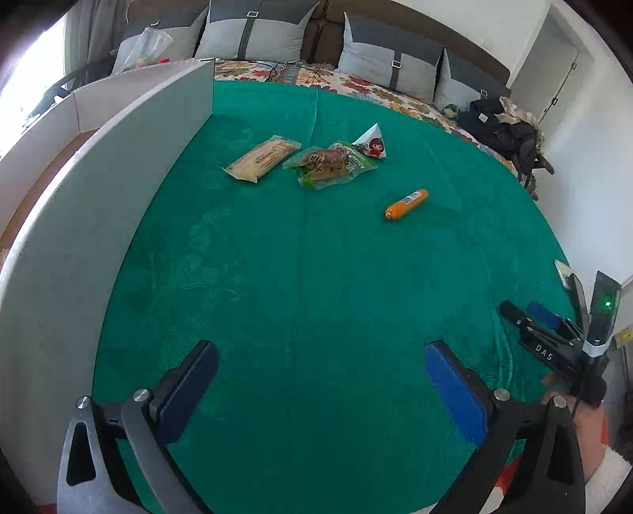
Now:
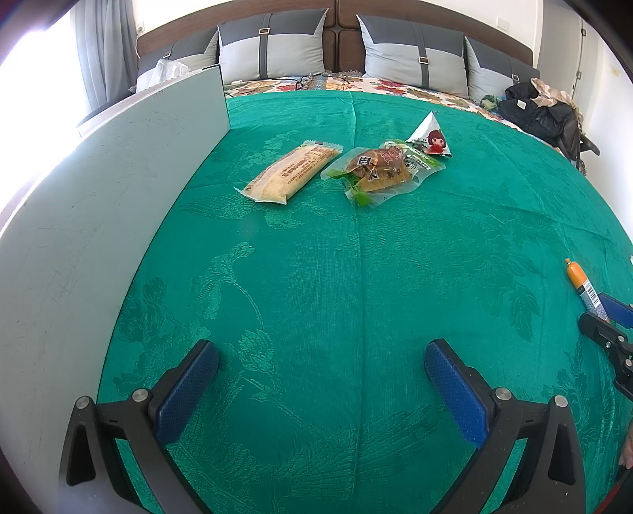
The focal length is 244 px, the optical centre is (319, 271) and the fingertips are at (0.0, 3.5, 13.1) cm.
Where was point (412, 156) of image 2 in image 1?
[352, 157]
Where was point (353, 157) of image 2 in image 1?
[307, 154]
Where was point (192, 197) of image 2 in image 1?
[182, 170]
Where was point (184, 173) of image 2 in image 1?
[177, 150]
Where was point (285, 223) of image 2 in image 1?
[255, 197]
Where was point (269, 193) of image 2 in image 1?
[245, 173]
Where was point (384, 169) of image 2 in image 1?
[328, 165]
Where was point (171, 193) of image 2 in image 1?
[163, 166]
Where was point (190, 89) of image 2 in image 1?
[189, 83]
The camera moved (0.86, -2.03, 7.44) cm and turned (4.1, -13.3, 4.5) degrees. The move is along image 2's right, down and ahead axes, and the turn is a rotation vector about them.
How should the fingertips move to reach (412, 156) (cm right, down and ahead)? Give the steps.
In image 1: (352, 157)
Lens distortion: too large to triangulate
Estimated depth ≈ 19.1 cm
Right of the camera ≈ 8.4 cm
Down from the camera ≈ -10.4 cm
Offset = (right, down, depth) - fingertips = (8.4, -10.4, 19.1) - (0.0, 3.5, 13.1) = (8.4, -13.9, 6.0) cm
Between the fingers? no
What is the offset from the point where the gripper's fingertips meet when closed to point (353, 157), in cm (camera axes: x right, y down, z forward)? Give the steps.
In image 1: (307, 154)
Lens distortion: too large to triangulate
Estimated depth ≈ 17.5 cm
Right of the camera ≈ 2.7 cm
Down from the camera ≈ -8.9 cm
Offset = (right, down, depth) - fingertips = (2.7, -8.9, 17.5) - (0.0, 3.5, 13.1) = (2.7, -12.4, 4.4) cm
Between the fingers? no
